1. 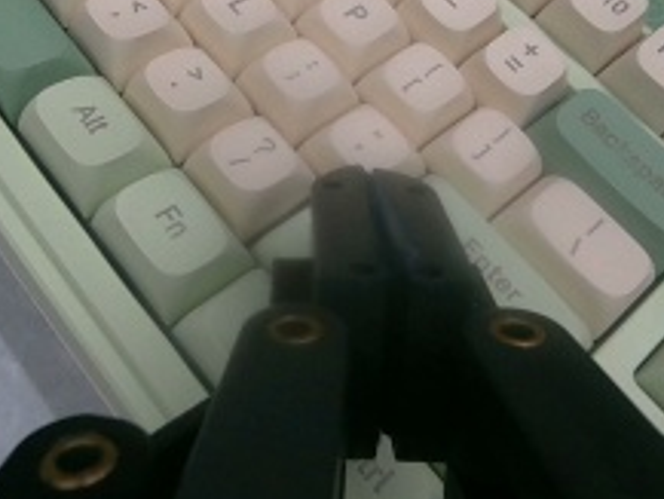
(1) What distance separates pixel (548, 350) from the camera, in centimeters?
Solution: 7.0 centimetres
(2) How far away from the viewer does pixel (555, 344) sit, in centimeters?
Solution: 7.1 centimetres
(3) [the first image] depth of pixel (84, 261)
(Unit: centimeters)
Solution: 10.6 centimetres
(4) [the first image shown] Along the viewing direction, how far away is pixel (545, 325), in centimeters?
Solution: 7.4 centimetres
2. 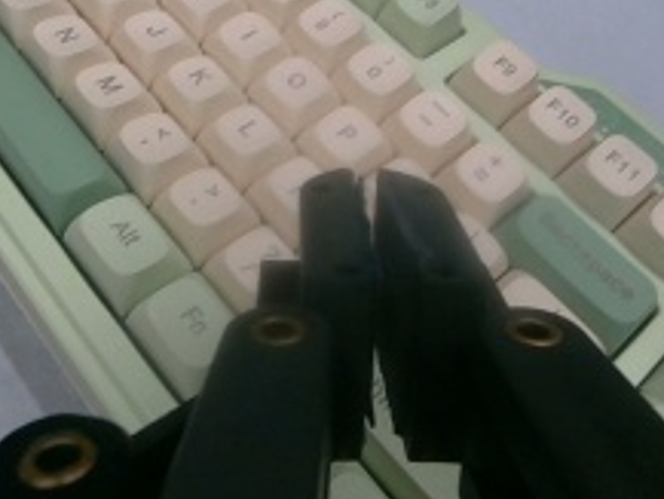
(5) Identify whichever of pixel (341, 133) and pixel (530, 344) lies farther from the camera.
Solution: pixel (341, 133)
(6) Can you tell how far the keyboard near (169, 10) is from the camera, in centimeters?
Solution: 17.1 centimetres
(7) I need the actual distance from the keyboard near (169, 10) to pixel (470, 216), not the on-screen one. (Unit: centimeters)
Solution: 9.5 centimetres
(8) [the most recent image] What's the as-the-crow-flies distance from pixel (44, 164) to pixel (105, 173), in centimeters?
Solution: 1.3 centimetres
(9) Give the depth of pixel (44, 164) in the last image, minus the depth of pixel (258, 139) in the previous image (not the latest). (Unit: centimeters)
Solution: 2.4 centimetres
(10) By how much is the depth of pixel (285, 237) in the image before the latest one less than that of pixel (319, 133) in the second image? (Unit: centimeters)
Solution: 4.5 centimetres
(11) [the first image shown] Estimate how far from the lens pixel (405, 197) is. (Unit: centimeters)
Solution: 9.3 centimetres
